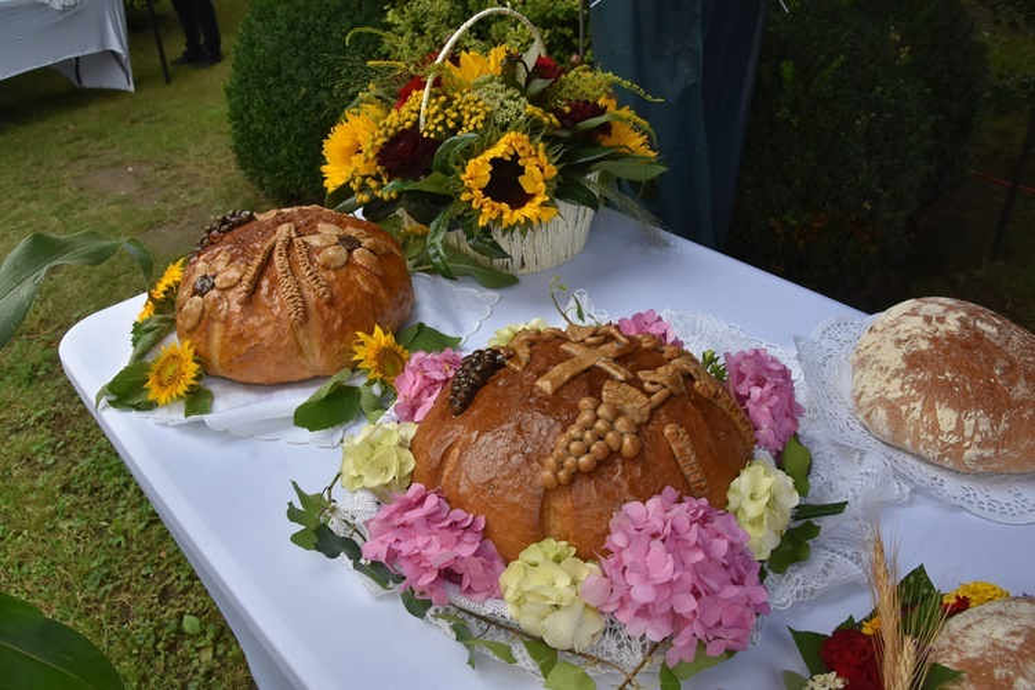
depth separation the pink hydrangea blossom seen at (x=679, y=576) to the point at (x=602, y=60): 3 feet
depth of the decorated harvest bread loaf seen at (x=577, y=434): 4 feet
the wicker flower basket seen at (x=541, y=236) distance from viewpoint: 5 feet
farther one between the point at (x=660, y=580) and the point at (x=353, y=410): the point at (x=353, y=410)
